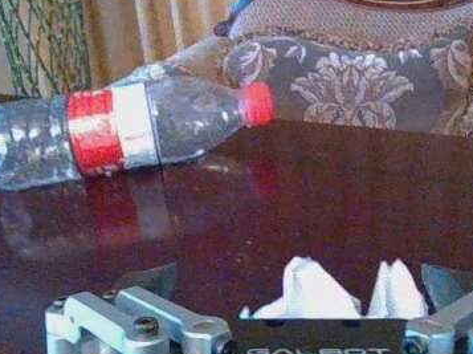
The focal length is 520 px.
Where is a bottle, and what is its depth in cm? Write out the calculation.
Position in the image: (35, 141)
Opposite edges: (116, 87), (130, 168)
Size in pixels = √((130 - 116)² + (168 - 87)²) = 82 px
True size ≈ 5.8 cm
Distance = focal length × true size / size in pixels = 520 × 5.8 / 82 = 36.8 cm
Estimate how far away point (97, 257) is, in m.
0.292
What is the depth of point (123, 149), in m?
0.361
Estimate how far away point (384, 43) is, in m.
1.436
